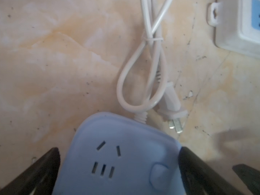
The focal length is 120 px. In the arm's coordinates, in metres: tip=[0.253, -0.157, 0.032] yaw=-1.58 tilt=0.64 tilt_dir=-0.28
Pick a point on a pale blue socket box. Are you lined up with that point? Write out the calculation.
Pale blue socket box: at (121, 156)
Going straight down, the gripper lands at: (118, 155)
Offset right in the picture ≈ 0.002 m
Offset up in the picture ≈ 0.001 m
Picture right, in the arm's axes = (cos(yaw), sin(yaw)) = (cos(-1.58), sin(-1.58)) = (-0.009, -1.000)
Picture up, in the arm's axes = (-sin(yaw), cos(yaw)) = (1.000, -0.009)
Move = offset right × picture right + offset up × picture up = 0.002 × (-0.009, -1.000) + 0.001 × (1.000, -0.009) = (0.001, -0.002) m
Target = tip + move = (0.253, -0.157) + (0.001, -0.002) = (0.254, -0.159) m
Length of the move = √(0.001² + (-0.002)²) = 0.002 m
Lined up (within 0.02 m)? 0.002 < 0.02, so yes
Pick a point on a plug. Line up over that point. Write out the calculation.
Plug: at (172, 107)
Going straight down, the gripper lands at: (118, 155)
Offset right in the picture ≈ 0.048 m
Offset up in the picture ≈ 0.034 m
Picture right, in the arm's axes = (cos(yaw), sin(yaw)) = (cos(-1.58), sin(-1.58)) = (-0.009, -1.000)
Picture up, in the arm's axes = (-sin(yaw), cos(yaw)) = (1.000, -0.009)
Move = offset right × picture right + offset up × picture up = 0.048 × (-0.009, -1.000) + 0.034 × (1.000, -0.009) = (0.034, -0.048) m
Target = tip + move = (0.253, -0.157) + (0.034, -0.048) = (0.287, -0.205) m
Length of the move = √(0.034² + (-0.048)²) = 0.059 m
Lined up before the move (within 0.02 m)? 0.059 ≥ 0.02, so no
